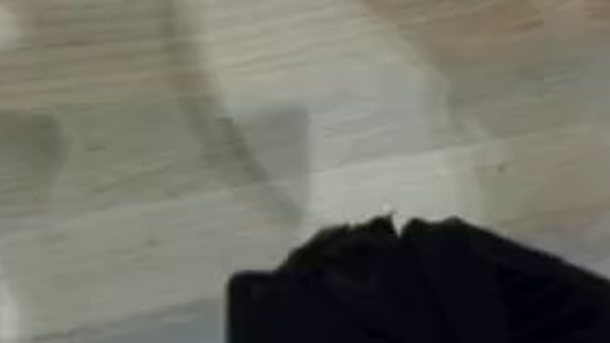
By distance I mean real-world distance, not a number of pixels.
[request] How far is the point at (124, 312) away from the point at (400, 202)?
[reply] 5.0 inches
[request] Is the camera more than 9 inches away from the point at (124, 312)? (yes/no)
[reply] Yes
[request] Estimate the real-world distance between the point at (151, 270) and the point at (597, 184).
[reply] 8.4 inches
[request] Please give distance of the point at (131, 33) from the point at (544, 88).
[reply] 7.4 inches
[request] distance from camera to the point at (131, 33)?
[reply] 12.3 inches
